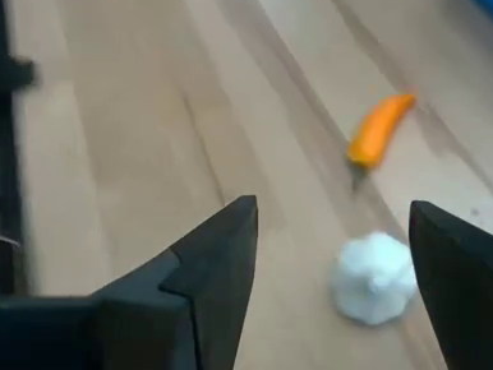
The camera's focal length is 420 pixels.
With x increasing rightward, is the step dx from the white garlic bulb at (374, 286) to the image centre positive?
A) no
B) yes
A) no

Panning which way, left or right, would be sensible if you want the white garlic bulb centred in the shot?
A) right
B) left
A) right

